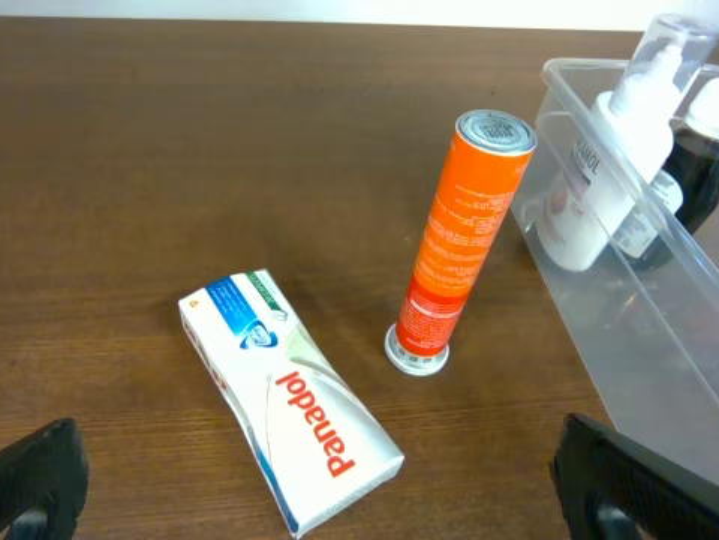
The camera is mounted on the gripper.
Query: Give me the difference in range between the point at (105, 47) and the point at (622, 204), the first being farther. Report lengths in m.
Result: Looks like 0.217 m.
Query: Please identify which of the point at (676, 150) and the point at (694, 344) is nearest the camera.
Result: Should be the point at (694, 344).
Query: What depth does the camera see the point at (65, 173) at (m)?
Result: Looks like 0.334 m.
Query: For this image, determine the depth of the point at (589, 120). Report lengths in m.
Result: Roughly 0.269 m from the viewpoint.
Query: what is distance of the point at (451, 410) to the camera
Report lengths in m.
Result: About 0.250 m from the camera.
